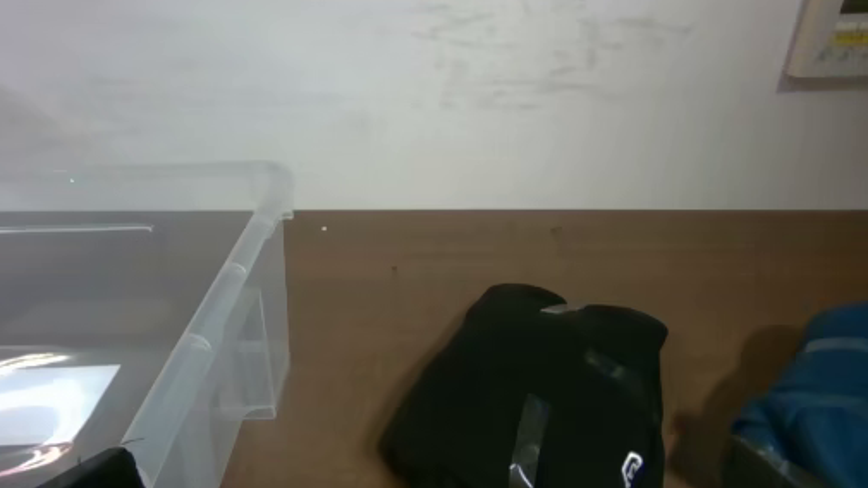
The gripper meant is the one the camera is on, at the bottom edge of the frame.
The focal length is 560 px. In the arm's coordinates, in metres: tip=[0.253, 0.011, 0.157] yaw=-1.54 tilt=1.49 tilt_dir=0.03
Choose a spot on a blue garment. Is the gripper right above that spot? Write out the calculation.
Blue garment: pixel (855, 414)
Spot straight below the gripper: below the picture
Gap right in the picture ~ 0.214 m
Gap up in the picture ~ 0.133 m
Picture right, in the arm's axes = (cos(yaw), sin(yaw)) = (cos(-1.54), sin(-1.54)) = (0.031, -1.000)
Picture up, in the arm's axes = (-sin(yaw), cos(yaw)) = (1.000, 0.031)
Move = gap right * picture right + gap up * picture up = 0.214 * (0.031, -1.000) + 0.133 * (1.000, 0.031) = (0.140, -0.210) m
Goal = tip + move = (0.253, 0.011) + (0.140, -0.210) = (0.393, -0.199) m
Length of the move = sqrt(0.140**2 + (-0.210)**2) = 0.252 m
Lined up (within 0.02 m)? 0.252 >= 0.02, so no
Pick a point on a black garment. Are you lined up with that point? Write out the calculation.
Black garment: pixel (573, 356)
Spot straight below the gripper: below the picture
Gap right in the picture ~ 0.090 m
Gap up in the picture ~ 0.181 m
Picture right, in the arm's axes = (cos(yaw), sin(yaw)) = (cos(-1.54), sin(-1.54)) = (0.031, -1.000)
Picture up, in the arm's axes = (-sin(yaw), cos(yaw)) = (1.000, 0.031)
Move = gap right * picture right + gap up * picture up = 0.090 * (0.031, -1.000) + 0.181 * (1.000, 0.031) = (0.184, -0.084) m
Goal = tip + move = (0.253, 0.011) + (0.184, -0.084) = (0.437, -0.073) m
Length of the move = sqrt(0.184**2 + (-0.084)**2) = 0.202 m
Lined up (within 0.02 m)? 0.202 >= 0.02, so no
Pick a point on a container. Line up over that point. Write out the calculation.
Container: pixel (76, 322)
Spot straight below the gripper: below the picture
Gap right in the picture ~ -0.242 m
Gap up in the picture ~ 0.265 m
Picture right, in the arm's axes = (cos(yaw), sin(yaw)) = (cos(-1.54), sin(-1.54)) = (0.031, -1.000)
Picture up, in the arm's axes = (-sin(yaw), cos(yaw)) = (1.000, 0.031)
Move = gap right * picture right + gap up * picture up = -0.242 * (0.031, -1.000) + 0.265 * (1.000, 0.031) = (0.257, 0.250) m
Goal = tip + move = (0.253, 0.011) + (0.257, 0.250) = (0.510, 0.261) m
Length of the move = sqrt(0.257**2 + 0.250**2) = 0.359 m
Lined up before the move (within 0.02 m)? 0.359 >= 0.02, so no
